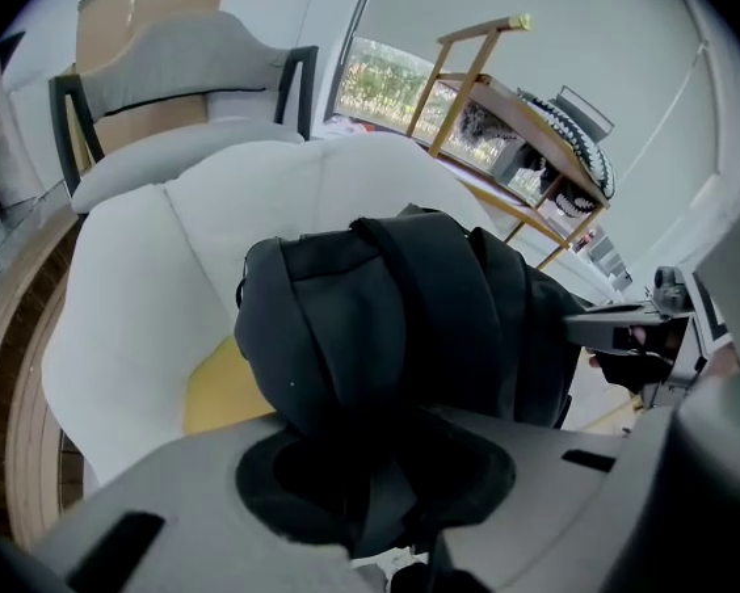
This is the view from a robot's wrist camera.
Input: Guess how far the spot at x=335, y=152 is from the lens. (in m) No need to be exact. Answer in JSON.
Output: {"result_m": 0.29}
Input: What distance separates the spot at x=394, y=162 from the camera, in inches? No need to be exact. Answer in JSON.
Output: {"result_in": 12}
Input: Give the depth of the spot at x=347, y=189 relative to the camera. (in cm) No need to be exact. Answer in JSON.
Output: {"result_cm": 30}
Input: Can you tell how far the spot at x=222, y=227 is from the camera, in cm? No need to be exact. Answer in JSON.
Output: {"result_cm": 24}
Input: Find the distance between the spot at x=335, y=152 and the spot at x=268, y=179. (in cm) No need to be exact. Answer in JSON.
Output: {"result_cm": 12}
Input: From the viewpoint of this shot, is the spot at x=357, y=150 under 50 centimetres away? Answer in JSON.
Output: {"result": true}
